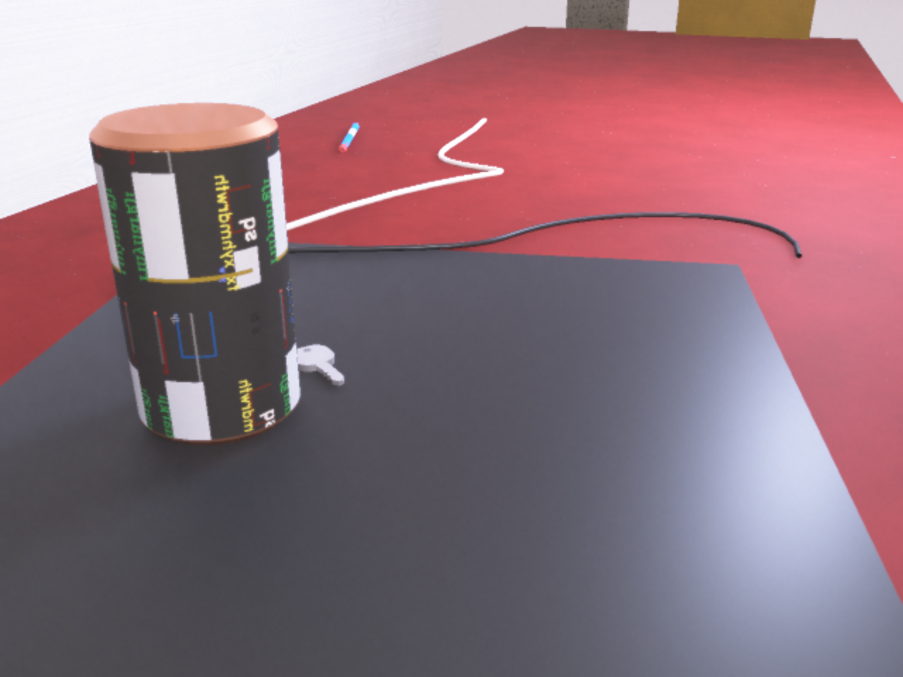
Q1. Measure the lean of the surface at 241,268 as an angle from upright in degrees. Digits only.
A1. 0

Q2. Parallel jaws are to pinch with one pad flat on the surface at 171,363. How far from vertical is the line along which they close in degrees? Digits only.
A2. 90

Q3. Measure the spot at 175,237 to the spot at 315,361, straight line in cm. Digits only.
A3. 11.4

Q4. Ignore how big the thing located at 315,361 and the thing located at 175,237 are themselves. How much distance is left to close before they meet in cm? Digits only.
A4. 1.1

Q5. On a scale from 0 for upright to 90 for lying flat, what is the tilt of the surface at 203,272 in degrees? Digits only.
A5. 0

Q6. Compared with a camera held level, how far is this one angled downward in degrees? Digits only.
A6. 26

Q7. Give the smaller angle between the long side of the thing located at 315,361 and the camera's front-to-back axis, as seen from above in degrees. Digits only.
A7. 34

